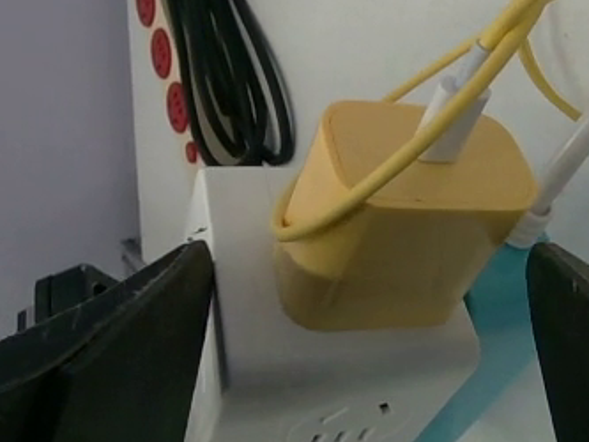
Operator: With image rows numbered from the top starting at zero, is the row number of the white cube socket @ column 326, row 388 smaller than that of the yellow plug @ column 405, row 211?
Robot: no
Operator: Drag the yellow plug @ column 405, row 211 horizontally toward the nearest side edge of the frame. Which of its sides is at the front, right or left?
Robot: right
